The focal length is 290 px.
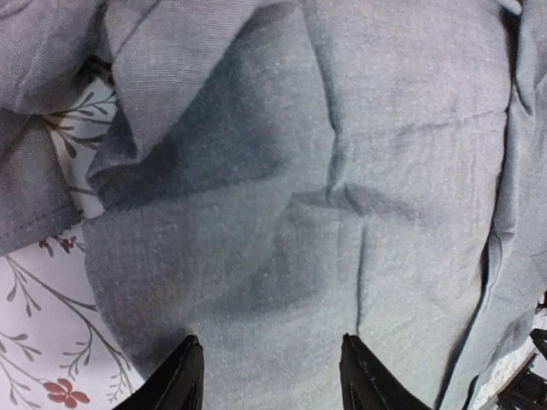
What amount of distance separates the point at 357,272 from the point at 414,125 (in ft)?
0.241

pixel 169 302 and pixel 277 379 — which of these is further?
pixel 277 379

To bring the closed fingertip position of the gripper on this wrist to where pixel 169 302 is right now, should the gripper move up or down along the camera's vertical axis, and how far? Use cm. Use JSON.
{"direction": "up", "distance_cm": 1.9}

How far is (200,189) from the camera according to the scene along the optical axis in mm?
88

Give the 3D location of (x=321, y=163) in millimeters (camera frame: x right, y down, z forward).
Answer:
(19, -14, 107)

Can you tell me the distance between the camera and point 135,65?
6.6 cm

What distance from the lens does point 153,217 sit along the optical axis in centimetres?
8.2

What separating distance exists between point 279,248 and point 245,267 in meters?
0.015

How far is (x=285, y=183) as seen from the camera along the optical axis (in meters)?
0.101

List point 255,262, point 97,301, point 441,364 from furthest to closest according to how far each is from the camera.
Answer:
point 441,364, point 255,262, point 97,301

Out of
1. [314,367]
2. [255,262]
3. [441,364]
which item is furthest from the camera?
[441,364]

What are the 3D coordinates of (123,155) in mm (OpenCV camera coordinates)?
(-42, -13, 75)

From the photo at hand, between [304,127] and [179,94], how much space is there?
0.149 ft

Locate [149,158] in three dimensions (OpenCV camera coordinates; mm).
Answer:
(-37, -13, 82)

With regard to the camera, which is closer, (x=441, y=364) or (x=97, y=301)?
(x=97, y=301)

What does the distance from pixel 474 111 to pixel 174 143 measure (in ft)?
0.567

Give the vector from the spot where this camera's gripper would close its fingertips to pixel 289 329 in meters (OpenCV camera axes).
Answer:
(0.007, 0.001, 0.019)

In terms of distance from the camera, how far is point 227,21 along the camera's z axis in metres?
0.075

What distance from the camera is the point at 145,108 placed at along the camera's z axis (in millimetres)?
72

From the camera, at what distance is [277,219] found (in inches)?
4.04

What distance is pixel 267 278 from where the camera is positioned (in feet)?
0.345

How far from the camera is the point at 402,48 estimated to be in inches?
4.56

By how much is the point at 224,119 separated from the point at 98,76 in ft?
0.142

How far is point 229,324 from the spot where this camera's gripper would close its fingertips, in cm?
1.9

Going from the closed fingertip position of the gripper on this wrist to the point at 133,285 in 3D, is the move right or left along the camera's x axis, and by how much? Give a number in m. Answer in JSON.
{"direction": "left", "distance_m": 0.042}

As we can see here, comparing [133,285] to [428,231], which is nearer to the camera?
[133,285]

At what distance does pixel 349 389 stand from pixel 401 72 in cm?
13.2
